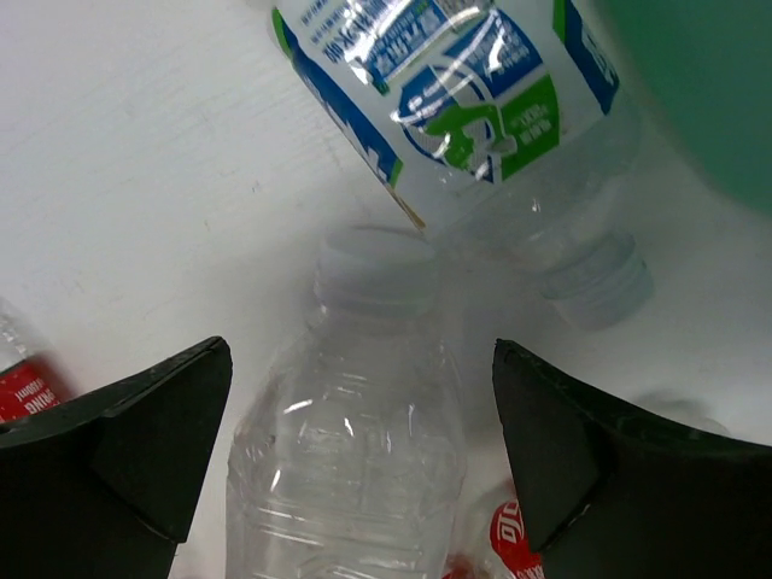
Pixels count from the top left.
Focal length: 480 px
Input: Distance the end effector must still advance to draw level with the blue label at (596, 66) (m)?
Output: roughly 0.028 m
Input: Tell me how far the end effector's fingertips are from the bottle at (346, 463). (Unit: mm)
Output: roughly 115 mm
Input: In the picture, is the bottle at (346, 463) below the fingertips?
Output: yes
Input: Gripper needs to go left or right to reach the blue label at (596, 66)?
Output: right
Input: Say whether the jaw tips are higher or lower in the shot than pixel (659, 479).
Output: higher
